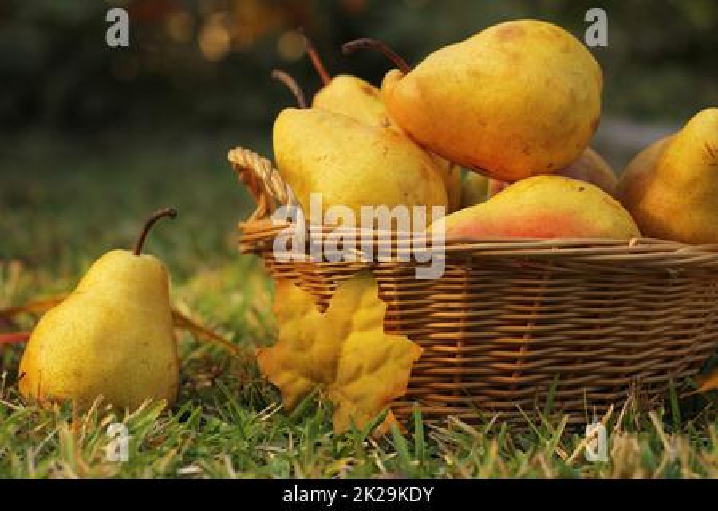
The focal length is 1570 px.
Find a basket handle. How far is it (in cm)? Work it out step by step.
Pixel: (262, 182)
Endpoints: (235, 147), (280, 205)
Span in pixels = sqrt((280 - 235)^2 + (205 - 147)^2) = 73 px
Real span ≈ 3.4 cm
Depth = focal length * real span / span in pixels = 1570 * 3.4 / 73 = 73.1 cm
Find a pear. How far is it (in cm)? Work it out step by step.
Pixel: (501, 99)
Endpoints: (383, 99), (597, 99)
Span in pixels = 597 - 383 = 214 px
Real span ≈ 9.9 cm
Depth = focal length * real span / span in pixels = 1570 * 9.9 / 214 = 72.6 cm
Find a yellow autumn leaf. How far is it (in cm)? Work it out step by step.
Pixel: (339, 352)
Endpoints: (275, 313), (406, 392)
Span in pixels = sqrt((406 - 275)^2 + (392 - 313)^2) = 153 px
Real span ≈ 6.8 cm
Depth = focal length * real span / span in pixels = 1570 * 6.8 / 153 = 69.8 cm
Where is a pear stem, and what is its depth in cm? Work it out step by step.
Pixel: (380, 48)
Endpoints: (348, 42), (410, 66)
Span in pixels = sqrt((410 - 348)^2 + (66 - 42)^2) = 66 px
Real span ≈ 3.2 cm
Depth = focal length * real span / span in pixels = 1570 * 3.2 / 66 = 76.1 cm
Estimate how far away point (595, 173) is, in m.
0.785
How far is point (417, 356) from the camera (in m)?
0.678
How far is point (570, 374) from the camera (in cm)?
69.9
